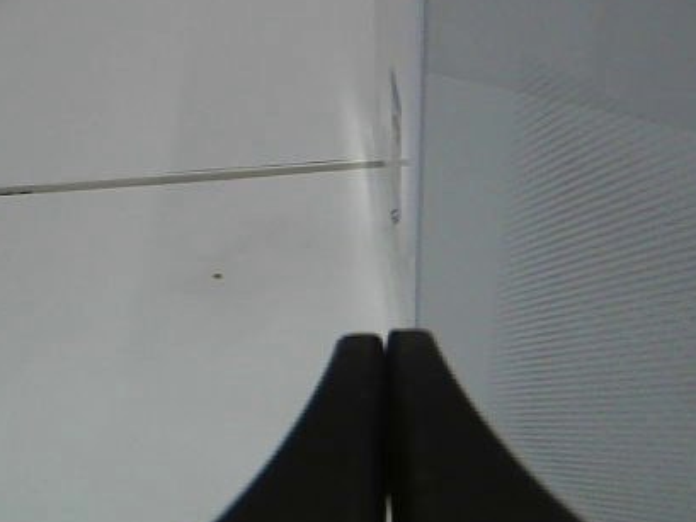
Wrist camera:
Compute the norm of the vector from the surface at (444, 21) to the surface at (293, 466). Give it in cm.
It comes to 18.2 centimetres.

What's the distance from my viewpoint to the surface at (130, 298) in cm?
The surface at (130, 298) sits about 46.4 centimetres away.

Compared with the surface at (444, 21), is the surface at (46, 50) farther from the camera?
Yes

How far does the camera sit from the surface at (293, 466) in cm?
I'd estimate 8.6 centimetres.

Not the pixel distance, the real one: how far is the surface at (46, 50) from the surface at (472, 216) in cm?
roughly 55.3 centimetres

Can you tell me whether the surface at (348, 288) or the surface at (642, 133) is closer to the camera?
The surface at (642, 133) is closer to the camera.

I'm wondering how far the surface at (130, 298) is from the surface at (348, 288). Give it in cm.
Best guess: 11.8 centimetres.

